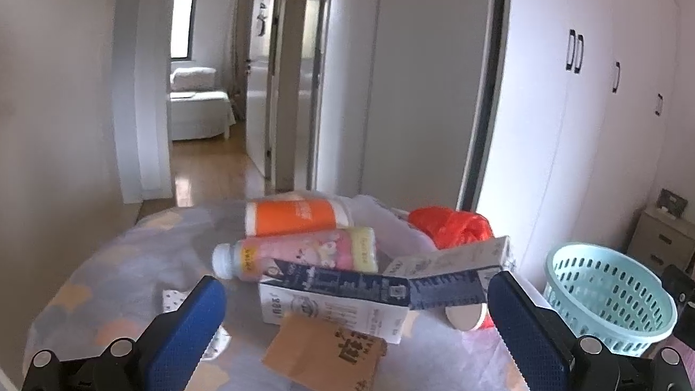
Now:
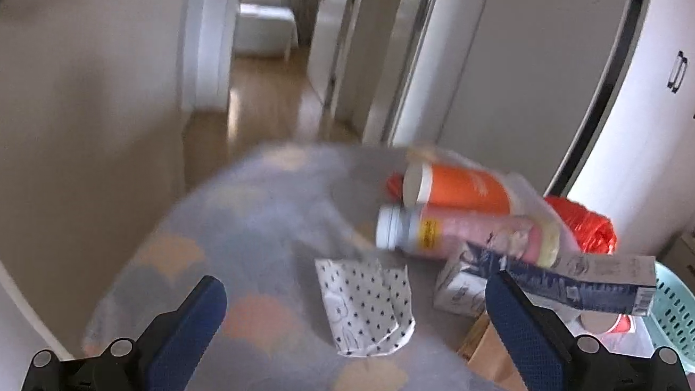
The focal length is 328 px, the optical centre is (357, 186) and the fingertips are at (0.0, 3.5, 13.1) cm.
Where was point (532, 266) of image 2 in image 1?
[347, 271]
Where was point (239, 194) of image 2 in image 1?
[122, 251]
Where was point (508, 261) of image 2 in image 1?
[317, 271]
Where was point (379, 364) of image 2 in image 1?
[206, 367]
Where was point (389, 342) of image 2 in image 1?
[211, 349]
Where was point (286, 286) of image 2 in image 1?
[145, 313]
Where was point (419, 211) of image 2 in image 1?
[241, 242]
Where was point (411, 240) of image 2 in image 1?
[237, 267]
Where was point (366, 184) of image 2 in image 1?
[228, 231]
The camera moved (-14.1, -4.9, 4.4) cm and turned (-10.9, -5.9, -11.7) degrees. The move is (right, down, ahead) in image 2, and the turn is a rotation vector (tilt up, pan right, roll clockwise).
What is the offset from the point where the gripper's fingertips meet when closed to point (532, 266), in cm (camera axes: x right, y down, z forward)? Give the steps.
In image 1: (347, 271)
Lens distortion: too large to triangulate
Estimated depth ~ 24.9 cm
Right of the camera ~ 15.2 cm
Down from the camera ~ 6.9 cm
From the fingertips = (right, down, depth) - fingertips = (15.2, 6.9, 24.9) - (0.0, 3.5, 13.1) = (15.2, 3.4, 11.8) cm
Would closing now pinch that exact spot? no
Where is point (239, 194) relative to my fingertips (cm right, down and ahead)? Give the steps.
In image 1: (122, 251)
Lens distortion: too large to triangulate
Estimated depth ~ 31.9 cm
Right of the camera ~ -12.0 cm
Down from the camera ~ 0.7 cm
From the fingertips = (right, down, depth) - fingertips = (-12.0, 0.7, 31.9) - (0.0, 3.5, 13.1) = (-12.0, -2.8, 18.8) cm
Would closing now pinch that exact spot? no
